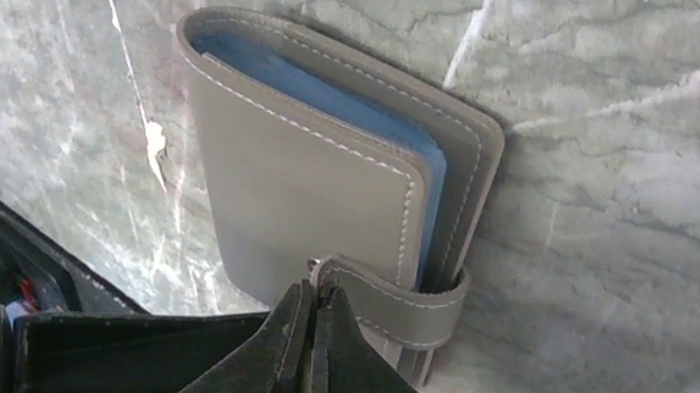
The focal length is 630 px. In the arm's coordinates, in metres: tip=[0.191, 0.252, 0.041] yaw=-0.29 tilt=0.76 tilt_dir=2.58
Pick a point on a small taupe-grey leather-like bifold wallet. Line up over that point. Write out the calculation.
Small taupe-grey leather-like bifold wallet: at (353, 156)
Going straight down, the gripper lands at: (346, 273)
Offset right in the image ~ 0.002 m
Offset up in the image ~ 0.035 m
Image right, in the arm's axes = (cos(yaw), sin(yaw)) = (cos(-0.29), sin(-0.29)) = (0.958, -0.286)
Image up, in the arm's axes = (-sin(yaw), cos(yaw)) = (0.286, 0.958)
Move = offset right * image right + offset up * image up = 0.002 * (0.958, -0.286) + 0.035 * (0.286, 0.958) = (0.012, 0.033) m
New position = tip + move = (0.191, 0.252) + (0.012, 0.033) = (0.203, 0.285) m
Distance to move = sqrt(0.012**2 + 0.033**2) = 0.035 m
Lined up to begin with (within 0.02 m)? 0.035 >= 0.02, so no
